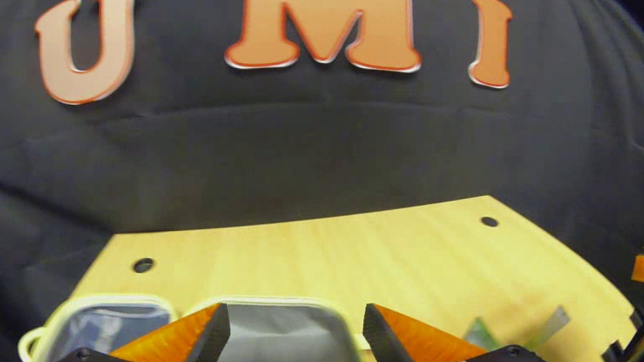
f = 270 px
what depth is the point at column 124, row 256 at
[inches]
about 18.0 in

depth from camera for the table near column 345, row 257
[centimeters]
about 51.3 cm

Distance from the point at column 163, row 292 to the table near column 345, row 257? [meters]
about 0.359 m

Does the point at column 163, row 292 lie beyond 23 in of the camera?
no

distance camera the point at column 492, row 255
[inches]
about 19.4 in

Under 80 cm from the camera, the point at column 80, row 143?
yes

